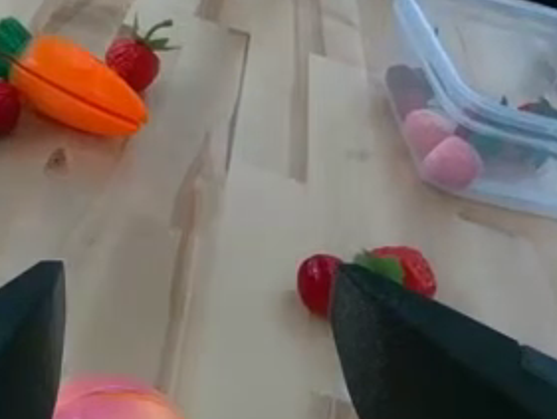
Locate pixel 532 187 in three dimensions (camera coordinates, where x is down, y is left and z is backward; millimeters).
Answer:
(-14, -152, -434)

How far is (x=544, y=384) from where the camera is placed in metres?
0.07

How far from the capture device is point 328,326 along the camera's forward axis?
1.005ft

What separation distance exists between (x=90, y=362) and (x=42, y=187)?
9.8cm

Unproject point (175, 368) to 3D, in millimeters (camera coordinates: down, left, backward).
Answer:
(64, 42, -260)

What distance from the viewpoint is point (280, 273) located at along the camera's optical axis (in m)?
0.32

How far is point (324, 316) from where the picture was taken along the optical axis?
0.31 metres

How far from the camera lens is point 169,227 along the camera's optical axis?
1.029ft

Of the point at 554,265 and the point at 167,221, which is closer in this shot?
the point at 167,221

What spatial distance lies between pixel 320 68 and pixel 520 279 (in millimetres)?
201

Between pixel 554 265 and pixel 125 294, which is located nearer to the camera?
pixel 125 294

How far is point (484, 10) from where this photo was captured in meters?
0.55

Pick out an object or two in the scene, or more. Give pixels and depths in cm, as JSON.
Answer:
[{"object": "orange carrot", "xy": [74, 86], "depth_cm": 31.8}]

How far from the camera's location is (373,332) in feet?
0.32

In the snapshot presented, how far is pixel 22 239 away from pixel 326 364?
14.4cm

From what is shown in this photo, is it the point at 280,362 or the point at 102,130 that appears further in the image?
the point at 102,130

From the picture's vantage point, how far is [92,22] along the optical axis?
42.5 cm

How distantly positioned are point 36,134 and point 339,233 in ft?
0.56
